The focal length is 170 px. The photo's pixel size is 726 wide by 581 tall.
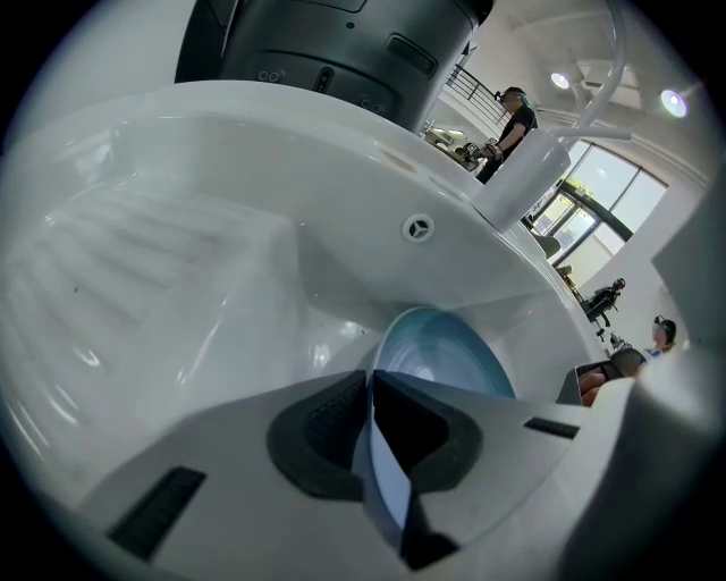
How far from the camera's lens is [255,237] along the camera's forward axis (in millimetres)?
94

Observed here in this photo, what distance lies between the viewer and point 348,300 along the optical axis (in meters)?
0.177

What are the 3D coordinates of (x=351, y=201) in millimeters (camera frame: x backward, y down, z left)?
(-120, -66, 12)

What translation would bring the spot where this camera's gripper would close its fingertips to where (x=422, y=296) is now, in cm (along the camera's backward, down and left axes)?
(-8.4, -4.5, -5.7)

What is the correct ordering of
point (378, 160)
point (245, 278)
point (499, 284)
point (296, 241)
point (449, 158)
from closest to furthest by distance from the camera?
point (245, 278), point (378, 160), point (296, 241), point (449, 158), point (499, 284)

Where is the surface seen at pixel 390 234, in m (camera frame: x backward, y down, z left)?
(-0.141, -0.047, -0.020)

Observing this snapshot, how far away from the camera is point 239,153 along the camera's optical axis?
8.3cm

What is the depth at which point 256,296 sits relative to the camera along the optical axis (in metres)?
0.092

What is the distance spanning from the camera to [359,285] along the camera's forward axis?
17.0cm

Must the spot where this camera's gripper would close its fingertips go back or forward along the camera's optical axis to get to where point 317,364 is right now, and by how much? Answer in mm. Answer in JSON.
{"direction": "forward", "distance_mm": 37}

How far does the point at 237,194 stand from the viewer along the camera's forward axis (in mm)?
100

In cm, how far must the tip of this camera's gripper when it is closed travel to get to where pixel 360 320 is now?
8.1

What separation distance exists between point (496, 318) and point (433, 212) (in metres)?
0.222

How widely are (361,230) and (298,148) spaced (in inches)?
3.02

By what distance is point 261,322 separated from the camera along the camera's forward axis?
0.098m

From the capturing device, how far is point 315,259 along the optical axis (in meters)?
0.144

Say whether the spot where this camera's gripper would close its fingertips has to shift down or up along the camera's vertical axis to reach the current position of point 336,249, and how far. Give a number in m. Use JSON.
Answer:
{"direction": "up", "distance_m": 0.088}

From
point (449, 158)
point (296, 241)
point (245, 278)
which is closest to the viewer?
point (245, 278)

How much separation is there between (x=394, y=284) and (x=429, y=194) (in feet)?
0.301

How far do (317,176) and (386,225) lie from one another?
0.065 m

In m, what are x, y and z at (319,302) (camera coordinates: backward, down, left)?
(-0.168, 0.013, 0.048)

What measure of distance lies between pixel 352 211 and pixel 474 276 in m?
0.157

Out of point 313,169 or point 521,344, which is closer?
point 313,169

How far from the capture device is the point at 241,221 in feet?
0.307

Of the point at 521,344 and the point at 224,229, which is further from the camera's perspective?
the point at 521,344

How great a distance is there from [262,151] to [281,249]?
71 mm
